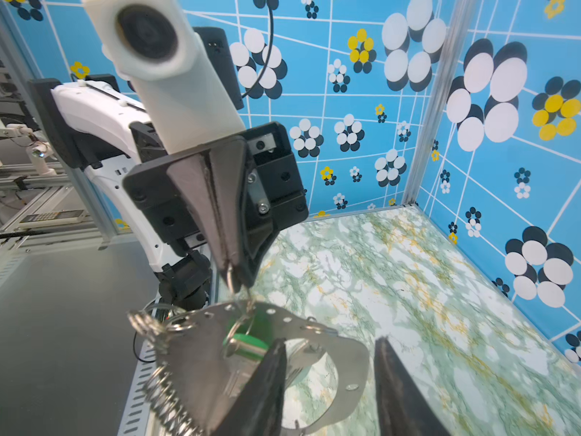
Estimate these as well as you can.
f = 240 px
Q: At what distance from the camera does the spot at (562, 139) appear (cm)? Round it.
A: around 43 centimeters
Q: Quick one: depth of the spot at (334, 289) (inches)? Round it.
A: around 24 inches
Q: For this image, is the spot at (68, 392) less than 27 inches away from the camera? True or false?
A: true
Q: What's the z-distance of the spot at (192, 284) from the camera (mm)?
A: around 511 millimeters
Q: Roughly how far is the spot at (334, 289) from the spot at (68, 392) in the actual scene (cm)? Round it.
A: around 52 centimeters
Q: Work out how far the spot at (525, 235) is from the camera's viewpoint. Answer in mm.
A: around 527 millimeters
